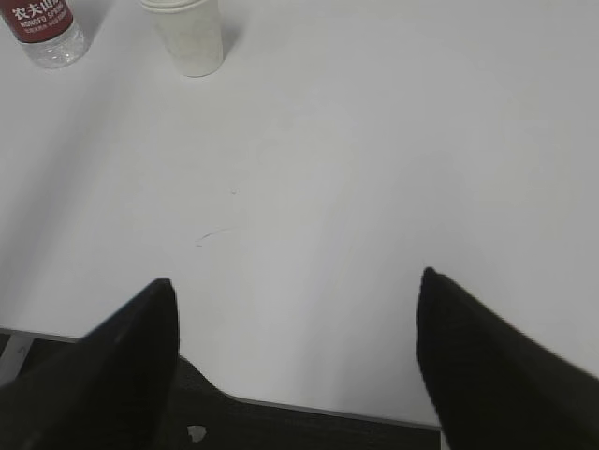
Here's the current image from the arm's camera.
Question: what depth is pixel (30, 194) at
A rough figure will do.
Answer: 43 centimeters

Question: Work out how far the cup is from the camera's viewpoint. A rough figure will do.
Answer: 45 centimeters

Question: the depth at pixel (338, 251)? A rough figure will do.
Answer: 37 centimeters

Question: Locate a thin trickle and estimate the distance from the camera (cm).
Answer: I can't see the thin trickle here.

